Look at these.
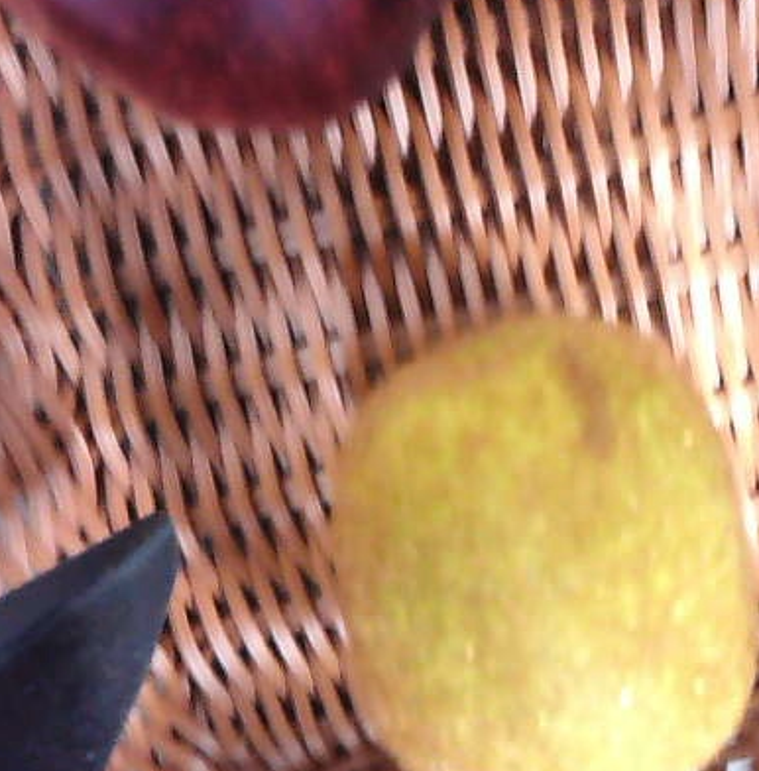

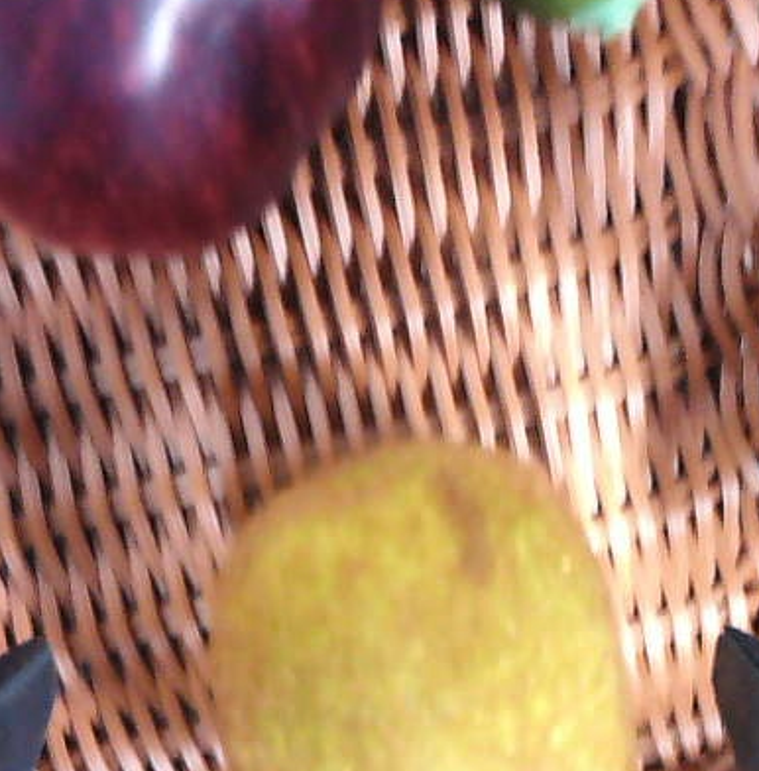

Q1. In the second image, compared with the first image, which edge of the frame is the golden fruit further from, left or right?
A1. Right.

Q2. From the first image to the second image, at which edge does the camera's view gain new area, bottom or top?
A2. Top.

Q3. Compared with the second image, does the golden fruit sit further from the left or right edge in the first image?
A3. Left.

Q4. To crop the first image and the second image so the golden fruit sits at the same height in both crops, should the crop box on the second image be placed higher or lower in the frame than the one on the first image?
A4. Lower.

